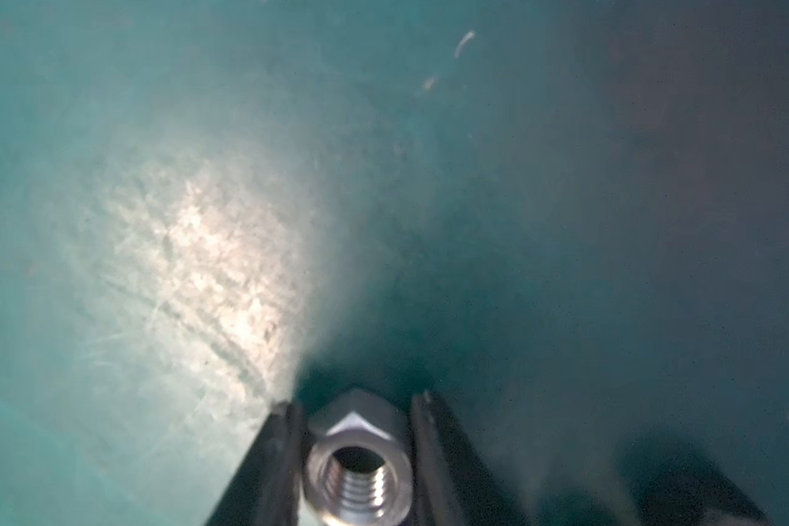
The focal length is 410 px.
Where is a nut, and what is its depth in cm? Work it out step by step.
Position in the image: (360, 454)
Opposite edges: (306, 464), (410, 464)
Apparent size = 410 - 306 = 104 px
Actual size ~ 2.2 cm
Distance = focal length * actual size / apparent size = 410 * 2.2 / 104 = 8.7 cm
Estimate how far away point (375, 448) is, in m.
0.084
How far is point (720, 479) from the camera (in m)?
0.091
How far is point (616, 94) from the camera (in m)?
0.085
